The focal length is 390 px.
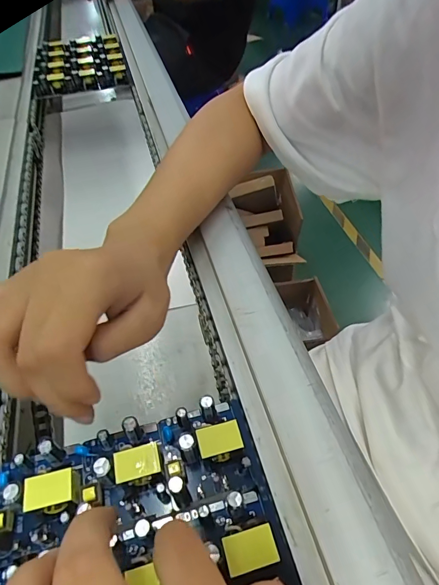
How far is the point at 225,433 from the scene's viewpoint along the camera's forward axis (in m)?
0.20

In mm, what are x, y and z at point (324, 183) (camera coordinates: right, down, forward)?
(96, -100, 353)

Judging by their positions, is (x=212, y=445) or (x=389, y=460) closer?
(x=212, y=445)

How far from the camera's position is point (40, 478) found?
18.4cm

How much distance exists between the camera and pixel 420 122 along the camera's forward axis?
24.1 cm

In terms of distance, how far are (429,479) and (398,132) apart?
27.5 cm

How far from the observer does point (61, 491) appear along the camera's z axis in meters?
0.18

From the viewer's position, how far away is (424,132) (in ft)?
0.79

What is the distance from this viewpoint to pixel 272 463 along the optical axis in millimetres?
195

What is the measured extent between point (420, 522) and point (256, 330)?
0.22m

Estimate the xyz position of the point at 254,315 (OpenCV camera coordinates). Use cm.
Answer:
(2.2, 1.5, 24.8)

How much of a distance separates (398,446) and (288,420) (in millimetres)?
193

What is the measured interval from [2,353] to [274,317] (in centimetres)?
15.3

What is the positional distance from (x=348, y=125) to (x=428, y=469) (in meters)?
0.29

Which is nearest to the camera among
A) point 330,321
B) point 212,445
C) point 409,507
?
point 212,445

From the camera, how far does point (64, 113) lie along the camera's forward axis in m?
0.74

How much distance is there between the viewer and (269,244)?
997 mm

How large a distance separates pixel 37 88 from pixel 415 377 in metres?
0.57

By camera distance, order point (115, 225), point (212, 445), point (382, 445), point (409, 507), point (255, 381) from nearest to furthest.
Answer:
1. point (212, 445)
2. point (255, 381)
3. point (115, 225)
4. point (409, 507)
5. point (382, 445)

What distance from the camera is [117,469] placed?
186 millimetres

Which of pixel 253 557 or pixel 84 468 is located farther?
pixel 84 468

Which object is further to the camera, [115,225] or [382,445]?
[382,445]

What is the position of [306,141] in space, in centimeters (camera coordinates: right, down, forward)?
(7.2, -12.6, 32.0)
